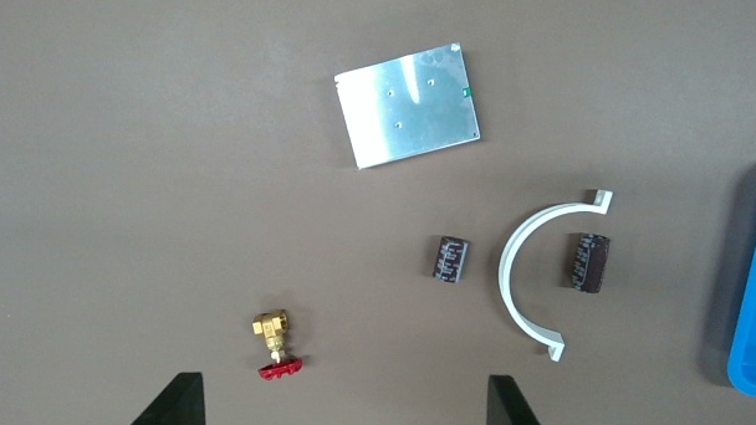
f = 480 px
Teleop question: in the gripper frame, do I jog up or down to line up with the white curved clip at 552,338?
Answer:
Move down.
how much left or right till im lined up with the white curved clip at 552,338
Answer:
Should be 209 millimetres to the right.
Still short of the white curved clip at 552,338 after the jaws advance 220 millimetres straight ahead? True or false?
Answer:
True.
